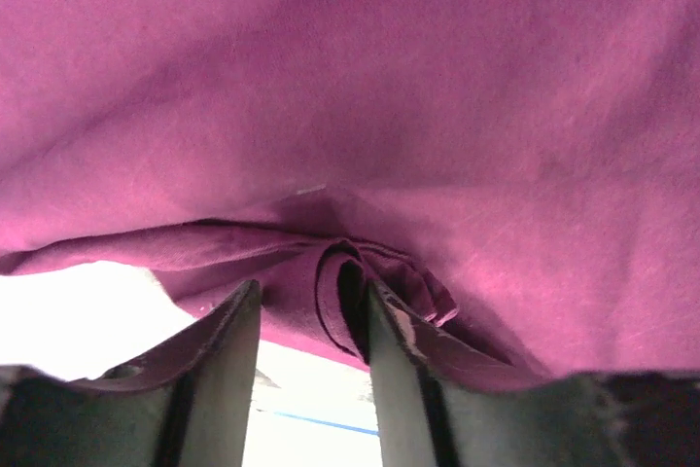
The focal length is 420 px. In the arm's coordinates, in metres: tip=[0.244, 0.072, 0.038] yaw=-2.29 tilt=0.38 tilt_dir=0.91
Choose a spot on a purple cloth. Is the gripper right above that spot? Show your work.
Purple cloth: at (460, 150)
Spot straight below the gripper: (311, 287)
Error right in the image ≈ 0.034 m
Error up in the image ≈ 0.057 m
Image right, in the arm's axes = (cos(yaw), sin(yaw)) = (cos(-2.29), sin(-2.29)) = (-0.659, -0.752)
Image up, in the arm's axes = (-sin(yaw), cos(yaw)) = (0.752, -0.659)
Move = error right × image right + error up × image up = 0.034 × (-0.659, -0.752) + 0.057 × (0.752, -0.659) = (0.020, -0.063) m
New position = tip + move = (0.244, 0.072) + (0.020, -0.063) = (0.264, 0.009) m
Distance to move = √(0.020² + (-0.063)²) = 0.066 m
Lined up (within 0.02 m)? 0.066 ≥ 0.02, so no
